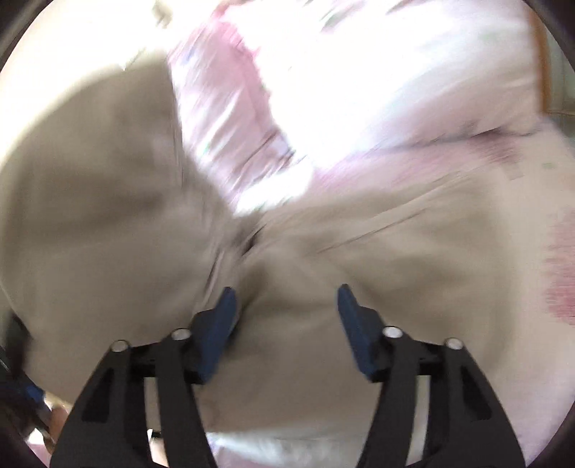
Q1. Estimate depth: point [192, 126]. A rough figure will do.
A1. Approximately 0.37 m.

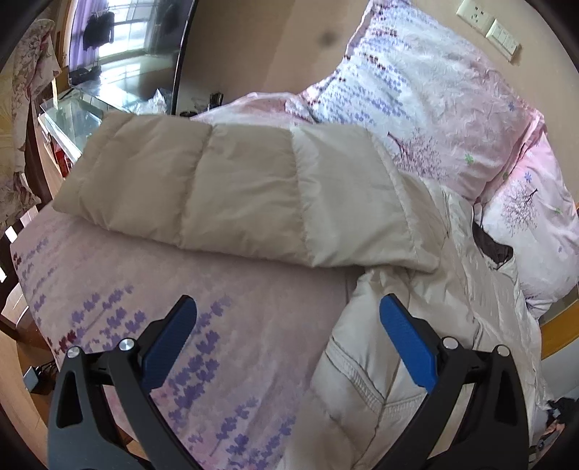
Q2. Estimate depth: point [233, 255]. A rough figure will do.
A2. Approximately 0.16 m.

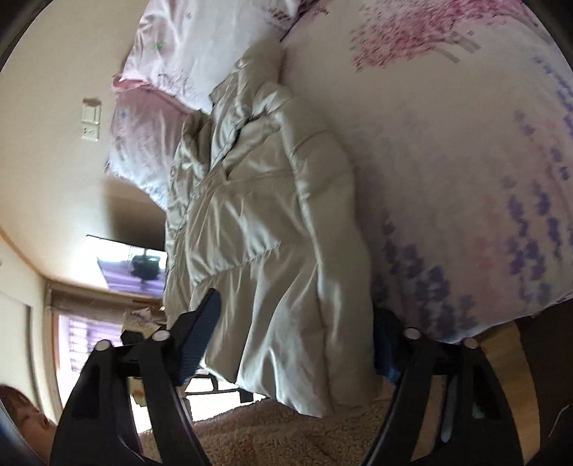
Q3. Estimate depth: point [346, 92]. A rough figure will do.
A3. Approximately 0.14 m.

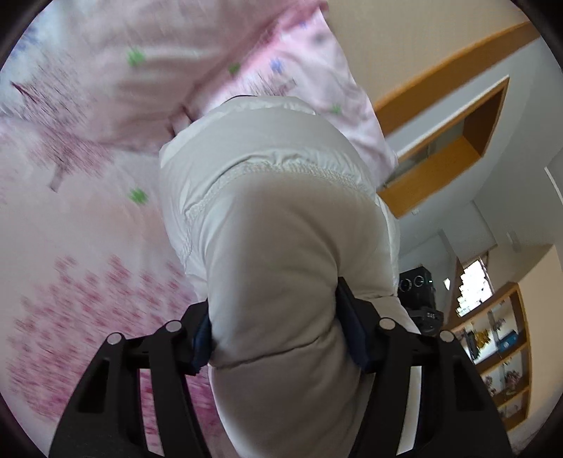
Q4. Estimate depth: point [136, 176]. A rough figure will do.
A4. Approximately 0.23 m.

